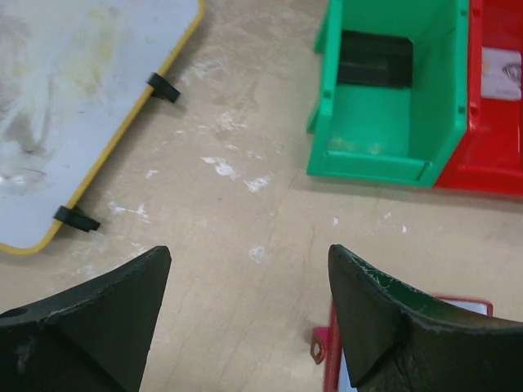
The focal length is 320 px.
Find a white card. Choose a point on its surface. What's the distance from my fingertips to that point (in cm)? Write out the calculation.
Where the fingertips would meet: at (247, 252), depth ≈ 14.8 cm
White card: at (502, 64), depth ≈ 34.4 cm
Ahead = object depth - fingertip depth = 34.4 - 14.8 = 19.6 cm
Right of the fingertips ≈ 26.8 cm
Down from the fingertips ≈ -17.2 cm
Total distance = √(ahead² + right² + down²) = √(19.6² + 26.8² + (-17.2)²) = 37.4 cm
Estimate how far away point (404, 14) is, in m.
0.309
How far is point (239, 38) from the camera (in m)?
0.343
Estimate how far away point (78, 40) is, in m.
0.268
